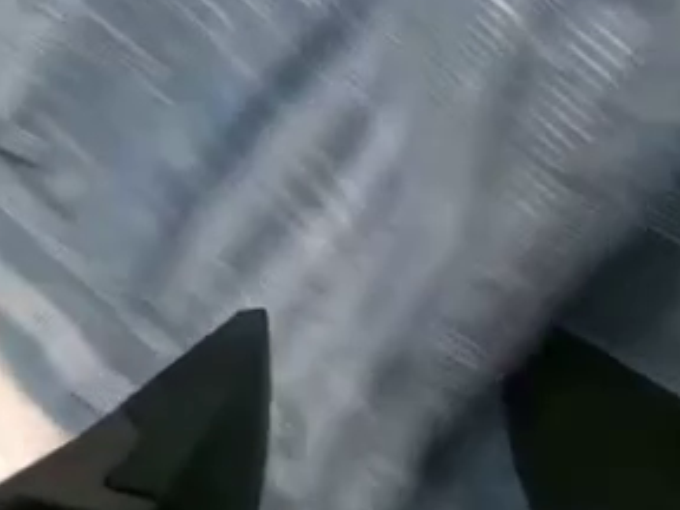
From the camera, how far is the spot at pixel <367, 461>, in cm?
Estimated at 12.0 cm.
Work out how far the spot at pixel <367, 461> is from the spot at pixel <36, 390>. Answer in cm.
About 7.8 cm.
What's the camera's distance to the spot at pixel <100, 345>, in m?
I'd estimate 0.152 m.
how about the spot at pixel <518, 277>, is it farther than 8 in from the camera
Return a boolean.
false
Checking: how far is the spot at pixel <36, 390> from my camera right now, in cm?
The spot at pixel <36, 390> sits about 15.8 cm away.
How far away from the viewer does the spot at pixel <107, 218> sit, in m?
I'd say 0.157 m.
